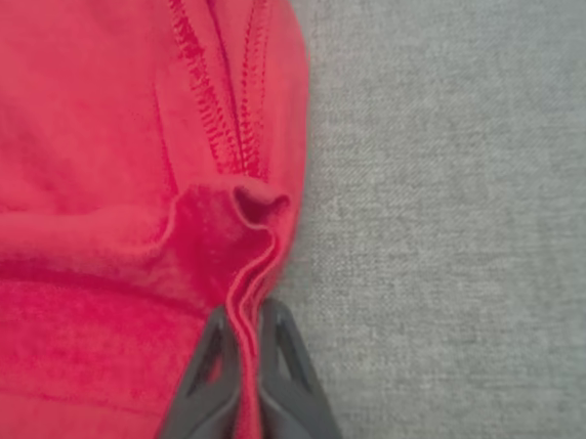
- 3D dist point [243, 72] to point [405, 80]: 41 mm.
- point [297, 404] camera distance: 73 mm.
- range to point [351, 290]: 110 mm.
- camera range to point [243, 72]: 132 mm.
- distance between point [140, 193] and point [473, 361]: 85 mm.
